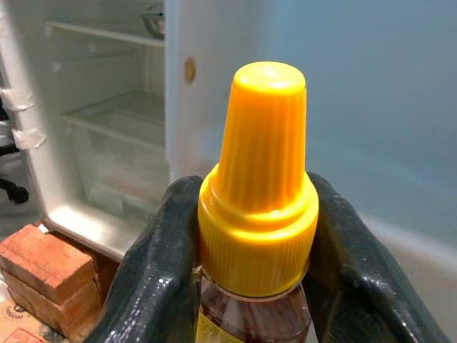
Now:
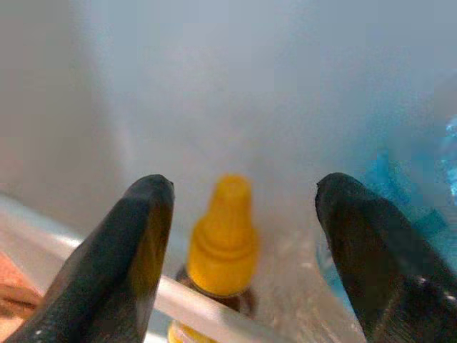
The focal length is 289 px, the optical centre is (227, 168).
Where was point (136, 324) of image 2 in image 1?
on the gripper
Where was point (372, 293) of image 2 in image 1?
on the gripper
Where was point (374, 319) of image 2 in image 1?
on the gripper
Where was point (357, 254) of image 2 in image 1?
on the gripper
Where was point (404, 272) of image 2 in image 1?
on the gripper
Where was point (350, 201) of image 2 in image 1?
on the gripper
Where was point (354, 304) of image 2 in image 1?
on the gripper
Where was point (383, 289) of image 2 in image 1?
on the gripper
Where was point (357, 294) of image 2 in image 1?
on the gripper
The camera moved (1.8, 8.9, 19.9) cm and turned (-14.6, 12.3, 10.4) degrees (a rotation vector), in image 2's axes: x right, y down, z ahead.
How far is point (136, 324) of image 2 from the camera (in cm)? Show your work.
Same point in image 1: it moves with the camera, so can't triangulate
Depth by eye ≈ 6.6 cm
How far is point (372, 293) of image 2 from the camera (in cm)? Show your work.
Same point in image 1: it moves with the camera, so can't triangulate
Depth by eye ≈ 6.8 cm
